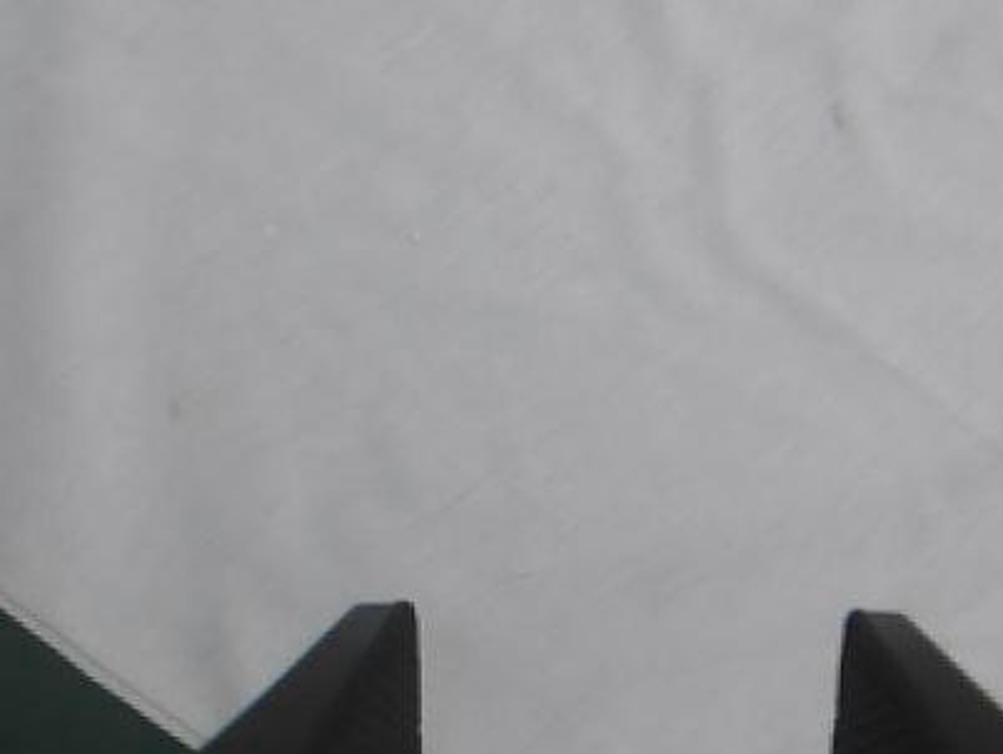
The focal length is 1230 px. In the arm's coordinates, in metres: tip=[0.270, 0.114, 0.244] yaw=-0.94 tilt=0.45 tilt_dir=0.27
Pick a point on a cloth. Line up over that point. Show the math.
Cloth: pixel (637, 253)
Going straight down, the gripper lands at: (500, 552)
Gap right in the picture ≈ 0.030 m
Gap up in the picture ≈ 0.068 m
Picture right, in the arm's axes = (cos(yaw), sin(yaw)) = (cos(-0.94), sin(-0.94)) = (0.590, -0.808)
Picture up, in the arm's axes = (-sin(yaw), cos(yaw)) = (0.808, 0.590)
Move = gap right × picture right + gap up × picture up = 0.030 × (0.590, -0.808) + 0.068 × (0.808, 0.590) = (0.073, 0.016) m
New position = tip + move = (0.270, 0.114) + (0.073, 0.016) = (0.343, 0.130) m
Length of the move = √(0.073² + 0.016²) = 0.075 m
Lined up already (within 0.02 m)? 0.075 ≥ 0.02, so no
